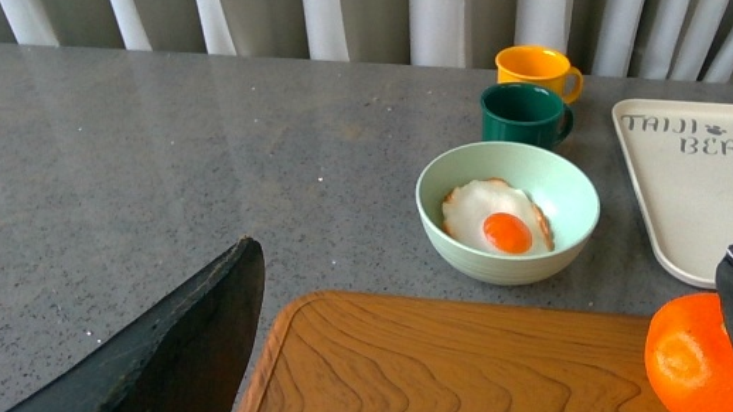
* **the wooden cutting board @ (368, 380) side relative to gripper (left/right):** left
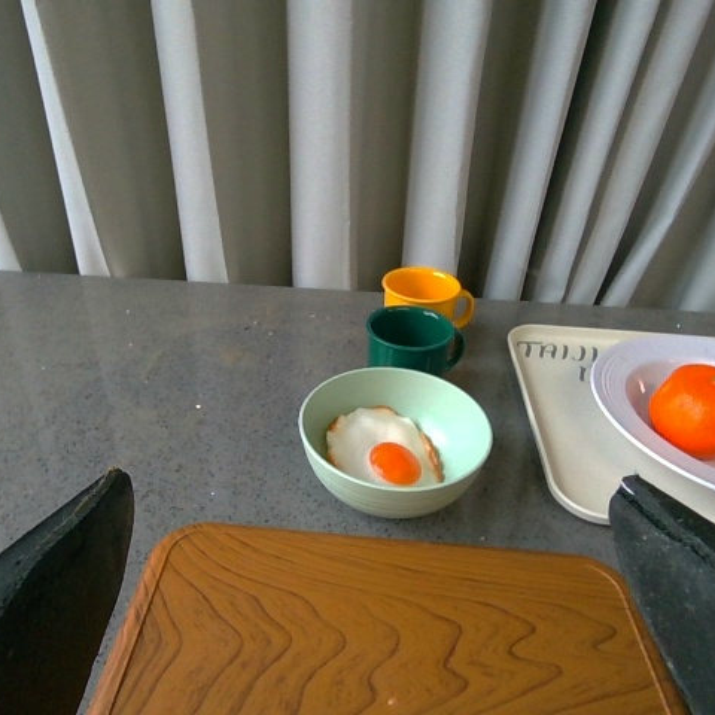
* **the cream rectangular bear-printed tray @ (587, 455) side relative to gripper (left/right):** right
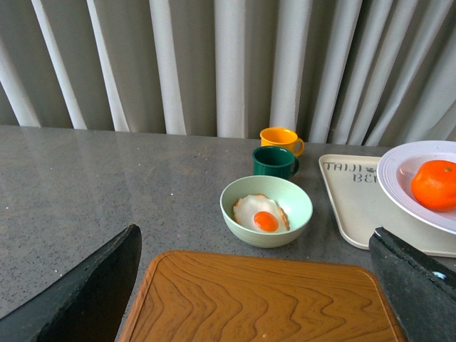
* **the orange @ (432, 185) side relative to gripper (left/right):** right
